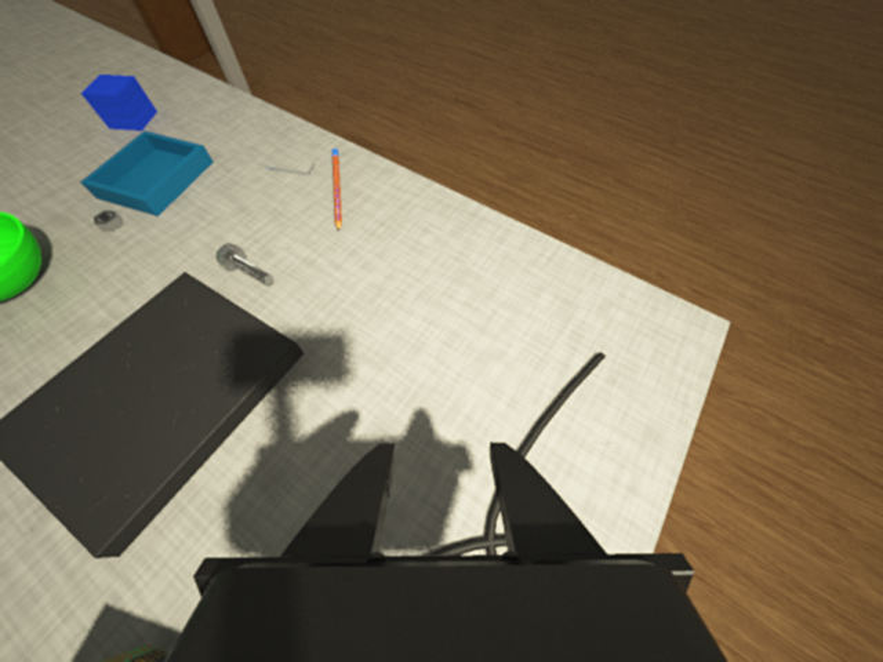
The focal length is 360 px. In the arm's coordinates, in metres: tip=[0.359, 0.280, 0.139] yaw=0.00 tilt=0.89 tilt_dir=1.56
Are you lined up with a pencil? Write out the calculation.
Pencil: at (337, 189)
Where the gripper would land if it went straight down: (439, 484)
Offset right in the picture: about -0.111 m
Offset up in the picture: about 0.296 m
Picture right, in the arm's axes = (cos(yaw), sin(yaw)) = (cos(0.00), sin(0.00)) = (1.000, 0.000)
Picture up, in the arm's axes = (-sin(yaw), cos(yaw)) = (0.000, 1.000)
Move = offset right * picture right + offset up * picture up = -0.111 * (1.000, 0.000) + 0.296 * (0.000, 1.000) = (-0.111, 0.296) m
Goal = tip + move = (0.359, 0.280) + (-0.111, 0.296) = (0.248, 0.576) m
Distance to move = sqrt((-0.111)^2 + 0.296^2) = 0.316 m
Lined up (within 0.02 m)? 0.316 >= 0.02, so no
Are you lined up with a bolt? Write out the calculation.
Bolt: at (235, 261)
Where the gripper would land if it went straight down: (439, 484)
Offset right in the picture: about -0.188 m
Offset up in the picture: about 0.188 m
Picture right, in the arm's axes = (cos(yaw), sin(yaw)) = (cos(0.00), sin(0.00)) = (1.000, 0.000)
Picture up, in the arm's axes = (-sin(yaw), cos(yaw)) = (0.000, 1.000)
Move = offset right * picture right + offset up * picture up = -0.188 * (1.000, 0.000) + 0.188 * (0.000, 1.000) = (-0.188, 0.188) m
Goal = tip + move = (0.359, 0.280) + (-0.188, 0.188) = (0.171, 0.468) m
Distance to move = sqrt((-0.188)^2 + 0.188^2) = 0.266 m
Lined up (within 0.02 m)? 0.266 >= 0.02, so no
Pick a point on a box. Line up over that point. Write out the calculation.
Box: at (142, 411)
Where the gripper would land if it went straight down: (439, 484)
Offset right in the picture: about -0.212 m
Offset up in the picture: about 0.046 m
Picture right, in the arm's axes = (cos(yaw), sin(yaw)) = (cos(0.00), sin(0.00)) = (1.000, 0.000)
Picture up, in the arm's axes = (-sin(yaw), cos(yaw)) = (0.000, 1.000)
Move = offset right * picture right + offset up * picture up = -0.212 * (1.000, 0.000) + 0.046 * (0.000, 1.000) = (-0.212, 0.046) m
Goal = tip + move = (0.359, 0.280) + (-0.212, 0.046) = (0.147, 0.326) m
Distance to move = sqrt((-0.212)^2 + 0.046^2) = 0.217 m
Already lined up (within 0.02 m)? 0.217 >= 0.02, so no
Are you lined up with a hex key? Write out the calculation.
Hex key: at (293, 170)
Where the gripper would land if it went straight down: (439, 484)
Offset right in the picture: about -0.168 m
Offset up in the picture: about 0.333 m
Picture right, in the arm's axes = (cos(yaw), sin(yaw)) = (cos(0.00), sin(0.00)) = (1.000, 0.000)
Picture up, in the arm's axes = (-sin(yaw), cos(yaw)) = (0.000, 1.000)
Move = offset right * picture right + offset up * picture up = -0.168 * (1.000, 0.000) + 0.333 * (0.000, 1.000) = (-0.168, 0.333) m
Goal = tip + move = (0.359, 0.280) + (-0.168, 0.333) = (0.191, 0.613) m
Distance to move = sqrt((-0.168)^2 + 0.333^2) = 0.373 m
Lined up (within 0.02 m)? 0.373 >= 0.02, so no
